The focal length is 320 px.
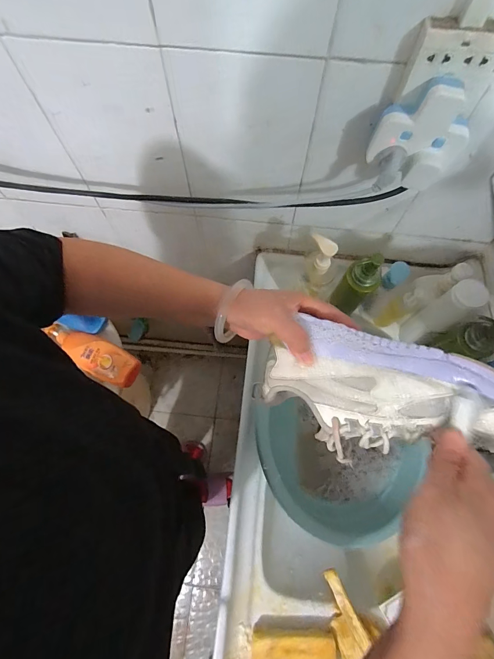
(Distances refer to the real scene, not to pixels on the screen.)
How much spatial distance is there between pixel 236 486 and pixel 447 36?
0.682 metres

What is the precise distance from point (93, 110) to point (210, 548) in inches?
54.32

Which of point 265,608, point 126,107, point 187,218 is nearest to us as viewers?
point 126,107

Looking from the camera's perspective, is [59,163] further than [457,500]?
Yes

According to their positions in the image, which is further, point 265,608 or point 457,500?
point 265,608

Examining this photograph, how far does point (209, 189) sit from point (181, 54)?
0.709 ft

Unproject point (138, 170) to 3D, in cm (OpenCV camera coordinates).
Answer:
(-19.3, -28.2, 57.3)

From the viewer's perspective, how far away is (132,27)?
380 mm

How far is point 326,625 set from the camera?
0.525m

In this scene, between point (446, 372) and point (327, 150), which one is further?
point (327, 150)

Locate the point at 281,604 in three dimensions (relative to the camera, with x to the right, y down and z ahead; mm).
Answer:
(59, 468, 552)

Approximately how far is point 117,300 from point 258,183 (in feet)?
1.126

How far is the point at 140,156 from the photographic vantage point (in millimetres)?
547

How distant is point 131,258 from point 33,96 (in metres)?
0.334

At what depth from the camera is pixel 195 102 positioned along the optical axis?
445mm

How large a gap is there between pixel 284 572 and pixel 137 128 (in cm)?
79.5

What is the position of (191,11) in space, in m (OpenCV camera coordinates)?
(-0.061, -0.350, 0.357)

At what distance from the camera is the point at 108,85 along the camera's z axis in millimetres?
444

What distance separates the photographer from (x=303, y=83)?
0.413 m

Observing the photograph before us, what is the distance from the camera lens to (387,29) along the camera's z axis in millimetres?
352

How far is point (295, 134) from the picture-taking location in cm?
47.9

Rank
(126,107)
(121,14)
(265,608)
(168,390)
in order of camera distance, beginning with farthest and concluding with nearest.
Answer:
(168,390)
(265,608)
(126,107)
(121,14)

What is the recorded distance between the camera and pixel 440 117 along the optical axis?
0.377 meters
